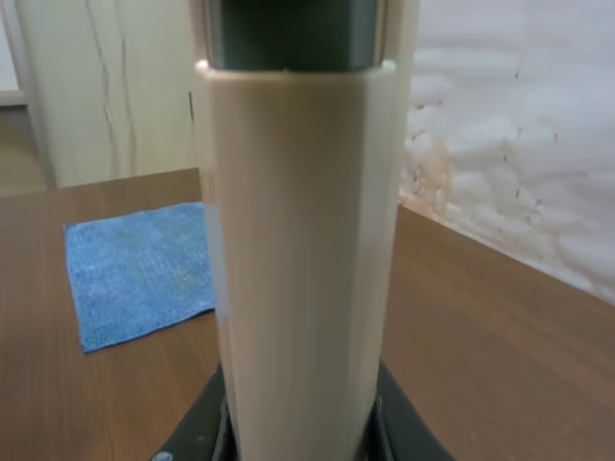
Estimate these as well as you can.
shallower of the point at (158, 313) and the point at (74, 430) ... The point at (74, 430).
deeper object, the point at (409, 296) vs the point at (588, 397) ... The point at (409, 296).
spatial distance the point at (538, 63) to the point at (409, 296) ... 11.7 in.
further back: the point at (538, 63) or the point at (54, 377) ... The point at (538, 63).
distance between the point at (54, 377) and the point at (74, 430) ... 2.7 in.
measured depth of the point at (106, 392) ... 13.0 in.
